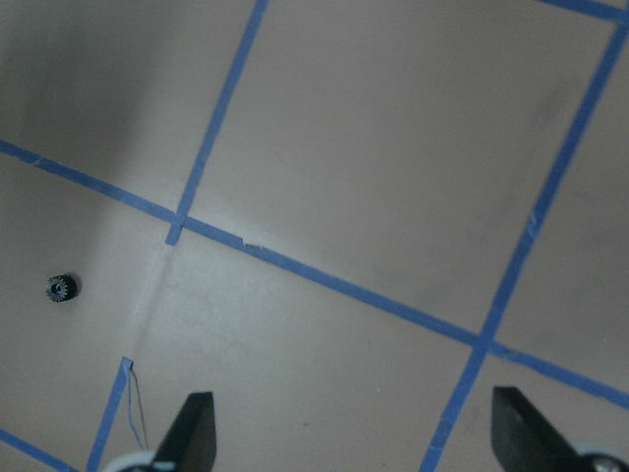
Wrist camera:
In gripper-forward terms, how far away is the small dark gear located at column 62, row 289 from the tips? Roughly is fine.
9 inches
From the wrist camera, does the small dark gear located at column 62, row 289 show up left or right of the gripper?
left
